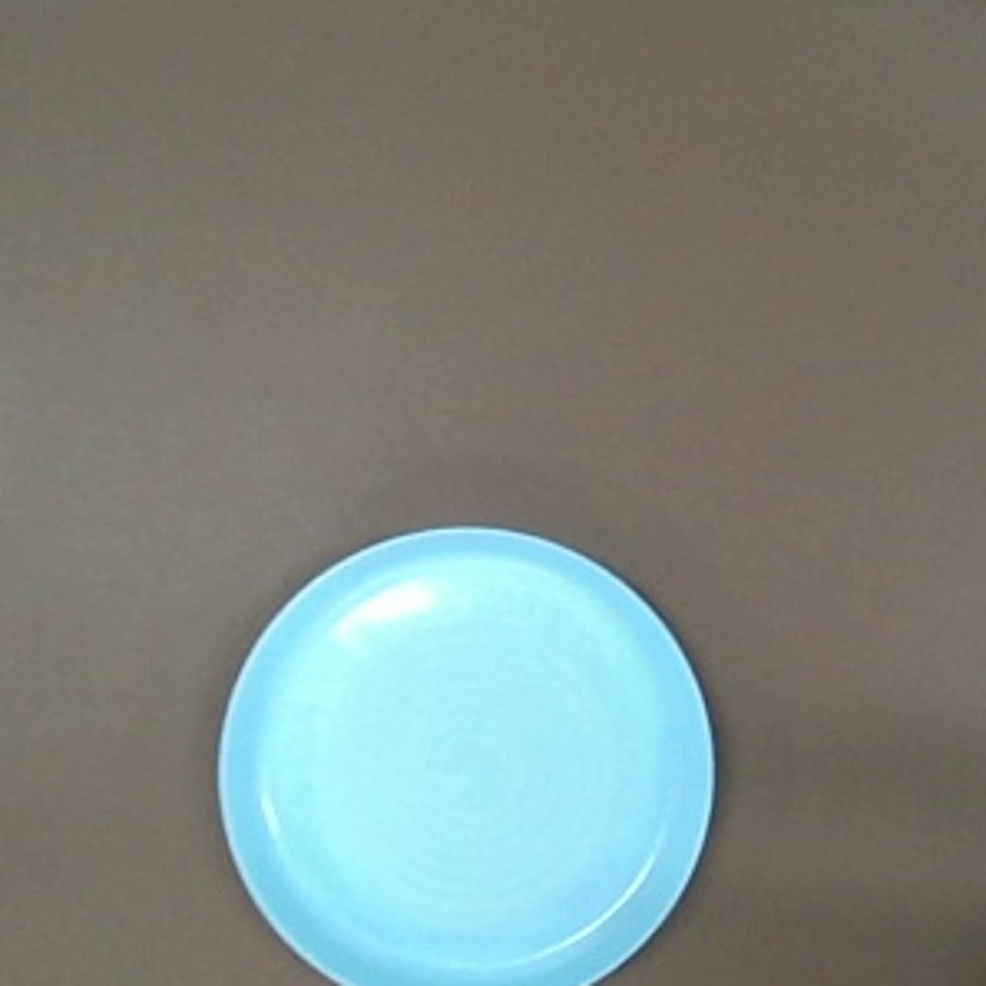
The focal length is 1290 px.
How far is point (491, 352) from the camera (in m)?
0.501
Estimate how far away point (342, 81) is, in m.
0.498
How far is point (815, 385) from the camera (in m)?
0.507
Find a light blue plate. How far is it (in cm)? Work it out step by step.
Location: (468, 752)
Opposite edges: (220, 774), (713, 774)
Span in pixels = 713 − 220 = 493 px
True span ≈ 18.6 cm
Depth = focal length × true span ÷ span in pixels = 1290 × 18.6 ÷ 493 = 48.7 cm
